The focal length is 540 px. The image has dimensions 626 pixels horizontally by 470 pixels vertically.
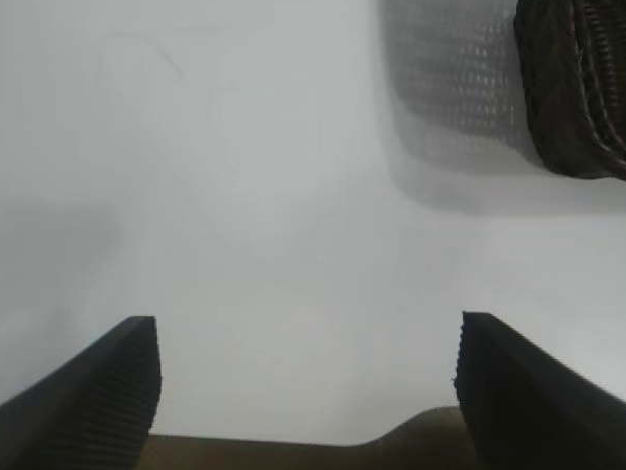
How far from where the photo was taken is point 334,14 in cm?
37.2

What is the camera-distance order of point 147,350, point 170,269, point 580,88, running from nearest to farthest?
point 147,350 < point 580,88 < point 170,269

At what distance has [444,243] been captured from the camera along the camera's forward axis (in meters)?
0.336

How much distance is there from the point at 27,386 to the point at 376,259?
207 millimetres

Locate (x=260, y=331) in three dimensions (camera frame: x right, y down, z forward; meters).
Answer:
(-0.030, 0.055, 0.312)

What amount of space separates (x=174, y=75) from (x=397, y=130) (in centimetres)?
15.0

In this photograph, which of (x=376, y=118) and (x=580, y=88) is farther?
(x=376, y=118)

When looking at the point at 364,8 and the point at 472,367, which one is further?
the point at 364,8

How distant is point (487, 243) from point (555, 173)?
0.227 ft

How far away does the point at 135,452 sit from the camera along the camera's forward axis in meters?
0.108

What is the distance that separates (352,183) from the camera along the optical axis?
1.120ft

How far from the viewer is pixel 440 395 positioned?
1.022 feet

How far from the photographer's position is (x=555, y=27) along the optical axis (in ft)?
0.913

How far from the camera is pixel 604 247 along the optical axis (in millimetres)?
345

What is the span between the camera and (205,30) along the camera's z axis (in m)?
0.359

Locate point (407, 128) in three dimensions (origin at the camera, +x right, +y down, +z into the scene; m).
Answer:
(0.062, -0.070, 0.355)

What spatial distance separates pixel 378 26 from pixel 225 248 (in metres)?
0.188

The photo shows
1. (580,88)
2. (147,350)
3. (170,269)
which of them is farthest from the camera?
(170,269)

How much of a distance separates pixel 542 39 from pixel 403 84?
88mm

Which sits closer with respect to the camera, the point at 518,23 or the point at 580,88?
the point at 580,88

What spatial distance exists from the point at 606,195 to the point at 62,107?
35.2 cm

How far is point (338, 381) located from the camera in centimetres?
30.9

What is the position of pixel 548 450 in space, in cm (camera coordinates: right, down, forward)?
(3.8, 3.5, 8.8)
